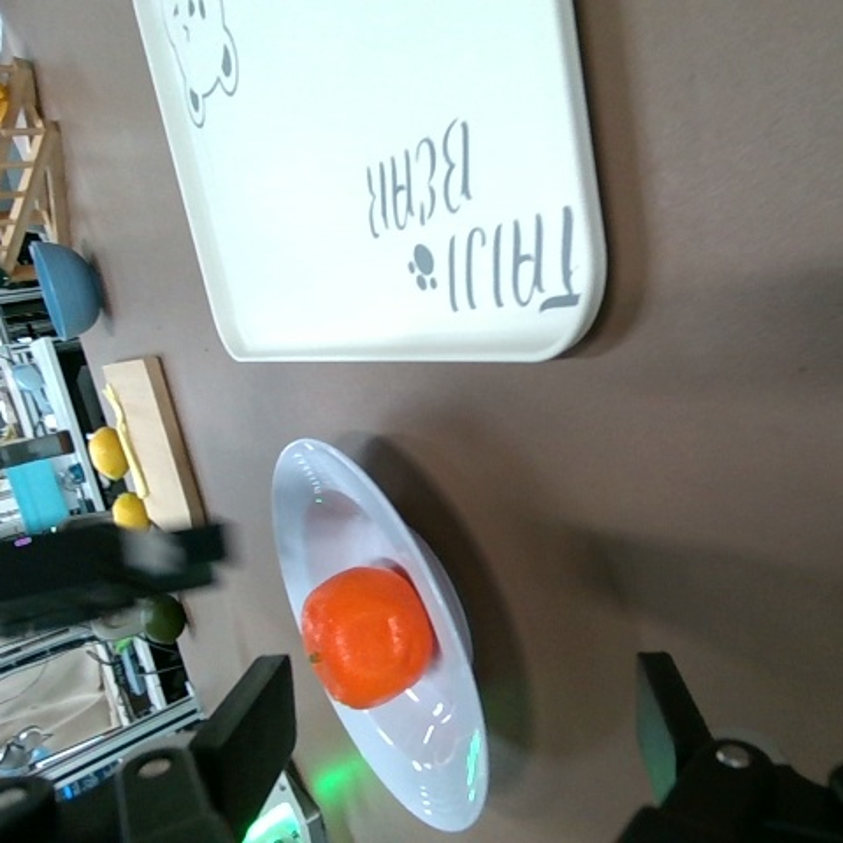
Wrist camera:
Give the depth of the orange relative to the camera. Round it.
34 centimeters

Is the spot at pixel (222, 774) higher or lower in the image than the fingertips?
lower

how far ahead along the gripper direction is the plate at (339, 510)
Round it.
23 centimeters

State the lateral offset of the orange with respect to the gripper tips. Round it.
left 6 centimeters

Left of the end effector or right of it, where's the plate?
left

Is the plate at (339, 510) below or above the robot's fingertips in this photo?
above

